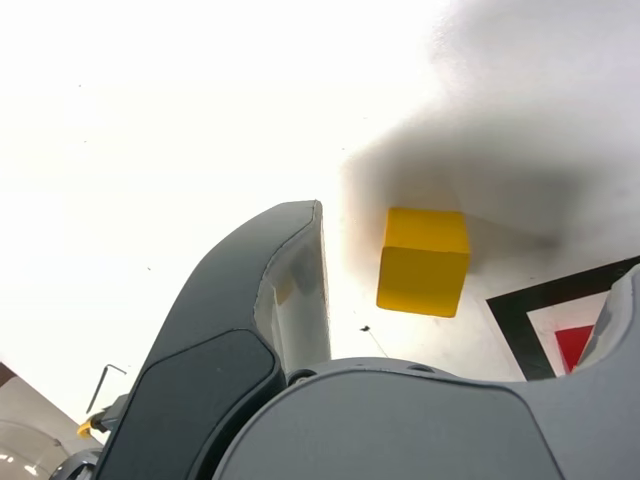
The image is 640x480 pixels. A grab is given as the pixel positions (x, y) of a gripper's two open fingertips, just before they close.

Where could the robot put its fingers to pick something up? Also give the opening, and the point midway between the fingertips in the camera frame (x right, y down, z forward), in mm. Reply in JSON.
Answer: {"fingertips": [[363, 242], [478, 255]], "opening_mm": 62, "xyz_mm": [56, 5, 214]}

